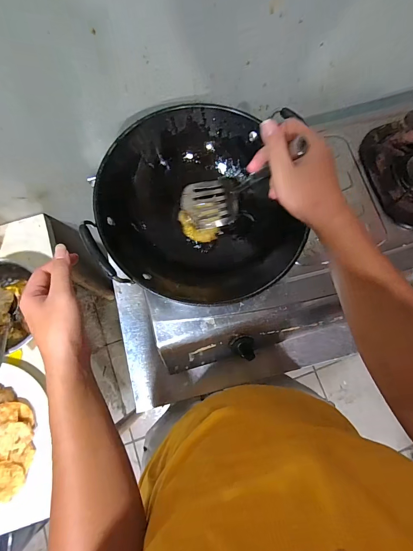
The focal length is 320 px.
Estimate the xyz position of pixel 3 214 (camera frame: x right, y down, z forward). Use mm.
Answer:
(-432, -130, 673)

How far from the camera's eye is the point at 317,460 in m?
0.260

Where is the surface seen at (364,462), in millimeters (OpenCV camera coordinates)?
(126, 148, 251)

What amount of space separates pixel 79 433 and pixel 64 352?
0.083 m

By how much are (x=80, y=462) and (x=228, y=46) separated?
1.887 feet

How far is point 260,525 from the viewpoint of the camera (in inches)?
8.58

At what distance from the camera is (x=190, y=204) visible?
0.534m

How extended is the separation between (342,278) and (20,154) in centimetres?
58.0

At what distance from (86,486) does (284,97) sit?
0.674 meters

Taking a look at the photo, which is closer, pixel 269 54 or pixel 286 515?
pixel 286 515

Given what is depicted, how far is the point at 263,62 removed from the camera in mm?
511

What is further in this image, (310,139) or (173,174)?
(173,174)

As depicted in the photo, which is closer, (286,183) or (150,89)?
(286,183)

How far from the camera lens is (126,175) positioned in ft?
1.560

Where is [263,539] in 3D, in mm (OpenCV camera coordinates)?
(37, 173, 208)

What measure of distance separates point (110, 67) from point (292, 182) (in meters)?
0.324

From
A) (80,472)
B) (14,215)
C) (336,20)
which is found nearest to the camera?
(80,472)

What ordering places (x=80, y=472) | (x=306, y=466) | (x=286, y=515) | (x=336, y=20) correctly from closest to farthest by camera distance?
(x=286, y=515) → (x=306, y=466) → (x=80, y=472) → (x=336, y=20)

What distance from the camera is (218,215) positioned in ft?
1.744

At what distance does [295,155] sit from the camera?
0.331 meters

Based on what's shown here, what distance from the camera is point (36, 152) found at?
1.908 ft

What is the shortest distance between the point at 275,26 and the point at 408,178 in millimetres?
369

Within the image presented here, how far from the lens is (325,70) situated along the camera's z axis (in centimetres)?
56.0
